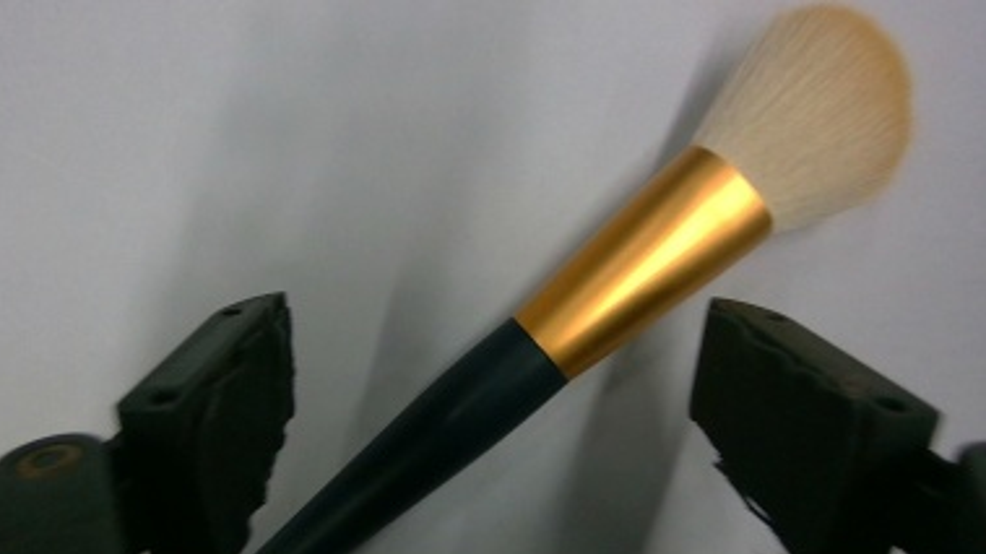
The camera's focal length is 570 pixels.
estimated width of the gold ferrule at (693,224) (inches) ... 0.7
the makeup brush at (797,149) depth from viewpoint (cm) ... 9.3
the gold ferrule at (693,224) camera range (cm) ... 9.9
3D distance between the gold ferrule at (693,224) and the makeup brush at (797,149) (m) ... 0.020
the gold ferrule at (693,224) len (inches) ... 1.8
